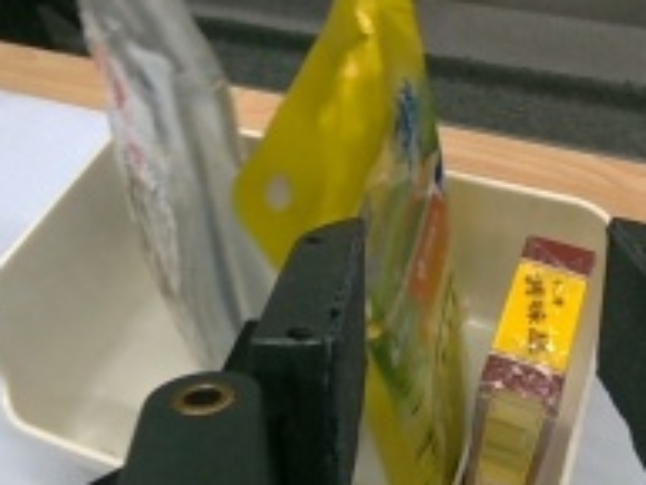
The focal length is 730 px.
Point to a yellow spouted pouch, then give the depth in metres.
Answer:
(386, 182), 0.185 metres

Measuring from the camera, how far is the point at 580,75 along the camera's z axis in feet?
4.619

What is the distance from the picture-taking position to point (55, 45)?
1.653m

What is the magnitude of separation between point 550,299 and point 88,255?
220 mm

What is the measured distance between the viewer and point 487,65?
147.0cm

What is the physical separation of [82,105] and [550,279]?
425 mm

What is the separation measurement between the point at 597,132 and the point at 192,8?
0.973 meters

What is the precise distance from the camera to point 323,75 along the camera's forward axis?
16.1 cm

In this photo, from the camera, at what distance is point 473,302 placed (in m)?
0.343

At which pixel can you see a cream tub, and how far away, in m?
(68, 269), 0.337 m

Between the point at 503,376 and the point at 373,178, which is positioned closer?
the point at 373,178

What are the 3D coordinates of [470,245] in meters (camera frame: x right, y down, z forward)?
(0.067, 0.001, 0.322)

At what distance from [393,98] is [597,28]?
4.902ft

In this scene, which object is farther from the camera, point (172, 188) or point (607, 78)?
point (607, 78)

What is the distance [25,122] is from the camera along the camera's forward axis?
517mm

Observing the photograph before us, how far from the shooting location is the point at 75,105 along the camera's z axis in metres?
0.548

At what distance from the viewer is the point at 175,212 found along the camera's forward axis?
0.195 m

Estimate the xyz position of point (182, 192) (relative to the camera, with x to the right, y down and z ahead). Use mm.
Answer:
(-34, -12, 185)

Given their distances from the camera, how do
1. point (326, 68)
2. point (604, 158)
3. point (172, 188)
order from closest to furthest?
point (326, 68)
point (172, 188)
point (604, 158)
